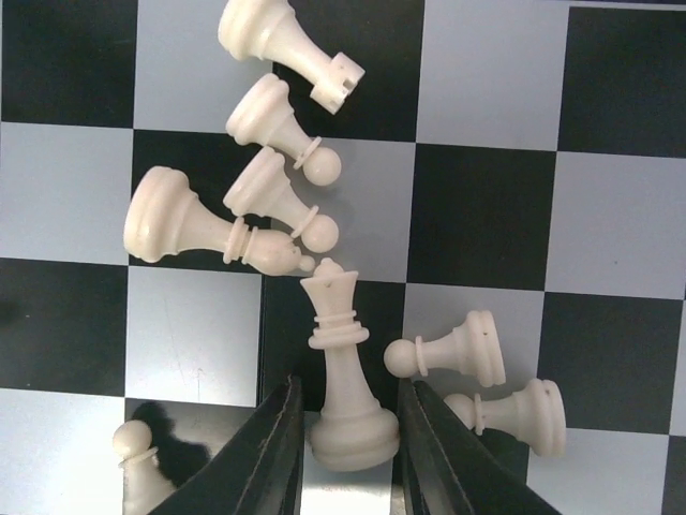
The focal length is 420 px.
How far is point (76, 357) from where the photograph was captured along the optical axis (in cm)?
9.9

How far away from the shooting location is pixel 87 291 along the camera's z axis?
0.320ft

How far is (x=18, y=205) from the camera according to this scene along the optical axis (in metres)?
0.097

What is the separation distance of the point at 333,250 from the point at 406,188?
0.85 inches

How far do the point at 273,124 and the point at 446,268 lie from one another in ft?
0.159

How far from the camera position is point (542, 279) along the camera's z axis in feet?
0.310

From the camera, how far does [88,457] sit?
0.100 meters

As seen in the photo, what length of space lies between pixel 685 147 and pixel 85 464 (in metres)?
0.157

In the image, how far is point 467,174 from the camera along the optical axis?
0.094 meters

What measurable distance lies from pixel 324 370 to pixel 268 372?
13 mm

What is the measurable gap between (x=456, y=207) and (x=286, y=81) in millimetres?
47

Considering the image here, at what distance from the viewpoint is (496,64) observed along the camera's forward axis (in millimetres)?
92

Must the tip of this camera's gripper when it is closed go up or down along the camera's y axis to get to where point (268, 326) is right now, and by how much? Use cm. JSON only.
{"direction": "up", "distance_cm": 1.8}

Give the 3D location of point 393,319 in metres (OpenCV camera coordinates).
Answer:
(0.013, 0.014, 0.096)

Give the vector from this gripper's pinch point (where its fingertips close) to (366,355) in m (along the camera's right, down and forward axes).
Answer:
(0.004, -0.011, 0.001)

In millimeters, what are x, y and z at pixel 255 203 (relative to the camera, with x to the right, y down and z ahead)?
(-16, -11, 82)

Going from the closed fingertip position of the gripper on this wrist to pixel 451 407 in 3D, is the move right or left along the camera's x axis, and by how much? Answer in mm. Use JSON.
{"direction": "right", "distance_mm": 22}

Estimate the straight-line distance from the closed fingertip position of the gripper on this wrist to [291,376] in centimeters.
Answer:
1.5

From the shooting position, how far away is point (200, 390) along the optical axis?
9.8 cm

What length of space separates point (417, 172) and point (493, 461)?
0.196 feet

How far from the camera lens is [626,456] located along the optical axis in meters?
0.096

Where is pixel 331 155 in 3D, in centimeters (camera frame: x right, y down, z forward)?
(-0.1, -2.2, 8.8)
